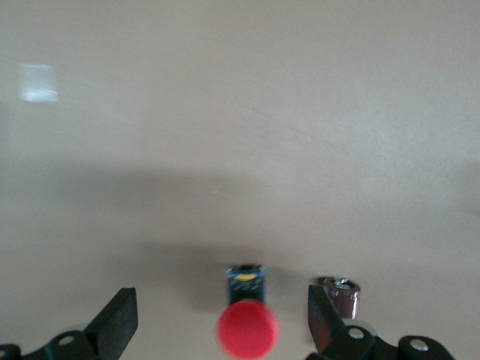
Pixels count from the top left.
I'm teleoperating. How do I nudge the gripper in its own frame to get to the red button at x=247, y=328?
The TCP reaches the red button at x=247, y=328 after a tool-frame translation of 1.4 centimeters to the right, 3.7 centimeters down and 2.5 centimeters forward.
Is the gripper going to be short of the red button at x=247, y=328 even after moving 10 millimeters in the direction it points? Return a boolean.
True
